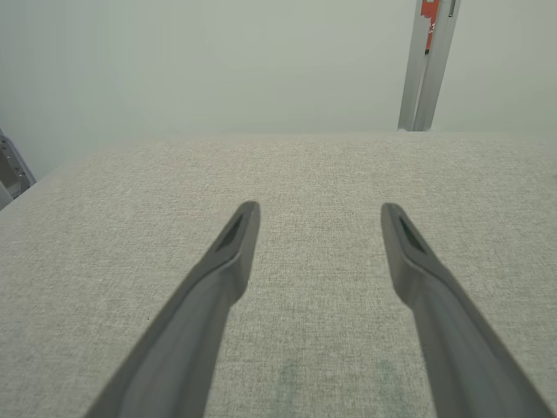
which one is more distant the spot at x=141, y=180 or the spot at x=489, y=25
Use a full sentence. When the spot at x=141, y=180 and the spot at x=489, y=25 are compared by camera distance, the farther is the spot at x=489, y=25.
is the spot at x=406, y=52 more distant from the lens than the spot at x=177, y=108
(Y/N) N
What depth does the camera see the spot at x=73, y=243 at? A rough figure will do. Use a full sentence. The estimated depth of the spot at x=73, y=243 from the camera is 10 in.
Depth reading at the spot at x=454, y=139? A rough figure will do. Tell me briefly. The scene depth at the spot at x=454, y=139 is 13 in.
